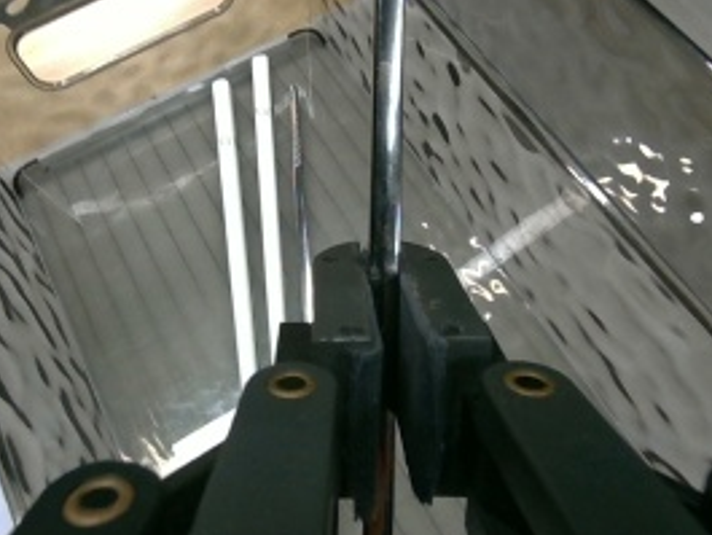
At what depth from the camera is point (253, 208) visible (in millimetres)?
225

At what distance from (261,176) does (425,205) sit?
6.5cm

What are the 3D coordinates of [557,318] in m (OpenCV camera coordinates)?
(0.066, 0.017, 0.197)

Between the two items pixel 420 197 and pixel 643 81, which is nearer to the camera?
pixel 643 81

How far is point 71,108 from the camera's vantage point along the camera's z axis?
229mm

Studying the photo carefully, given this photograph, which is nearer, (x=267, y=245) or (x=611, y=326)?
(x=611, y=326)

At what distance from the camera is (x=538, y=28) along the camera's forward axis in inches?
8.37

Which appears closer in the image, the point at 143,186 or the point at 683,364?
the point at 683,364

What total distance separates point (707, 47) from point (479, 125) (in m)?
0.149

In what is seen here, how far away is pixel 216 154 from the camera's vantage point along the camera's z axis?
23.7 cm

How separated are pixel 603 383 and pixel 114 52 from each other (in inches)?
8.37

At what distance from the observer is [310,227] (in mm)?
224

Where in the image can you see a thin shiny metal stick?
(382, 103)

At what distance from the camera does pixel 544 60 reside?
21.9cm

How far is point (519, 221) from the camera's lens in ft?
0.608

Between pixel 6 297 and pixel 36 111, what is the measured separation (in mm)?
86

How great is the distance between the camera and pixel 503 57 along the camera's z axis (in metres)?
0.241

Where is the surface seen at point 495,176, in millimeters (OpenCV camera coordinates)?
(44, -29, 184)
